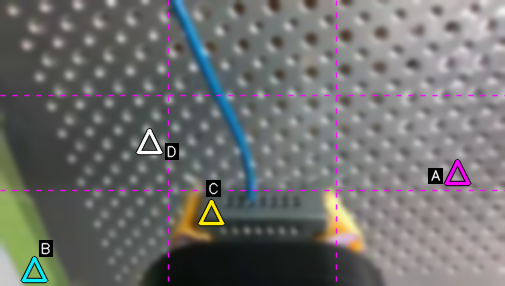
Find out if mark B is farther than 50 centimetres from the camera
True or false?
False.
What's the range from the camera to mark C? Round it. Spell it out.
Eleven centimetres.
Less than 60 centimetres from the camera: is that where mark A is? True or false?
True.
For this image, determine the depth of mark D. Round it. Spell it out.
Twenty-five centimetres.
